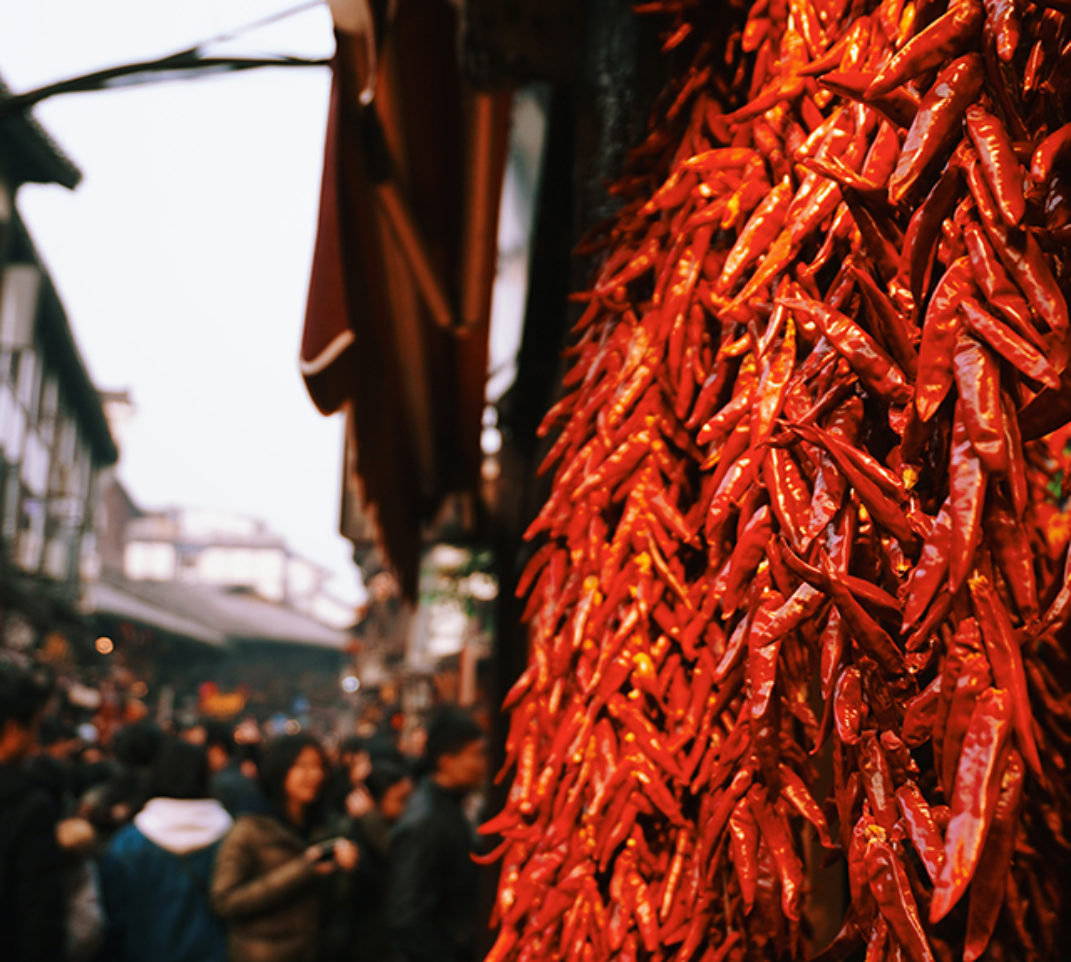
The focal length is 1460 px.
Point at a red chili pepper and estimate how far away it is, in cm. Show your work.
Position in the image: (973, 797)
Opposite edges: (939, 921), (998, 688)
Apparent size = √((998 − 939)² + (921 − 688)²) = 240 px
Real size ≈ 8.5 cm
Distance from the camera = focal length × real size / apparent size = 1460 × 8.5 / 240 = 51.7 cm
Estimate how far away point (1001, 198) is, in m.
0.532
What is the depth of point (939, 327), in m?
0.534
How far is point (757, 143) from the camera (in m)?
0.606
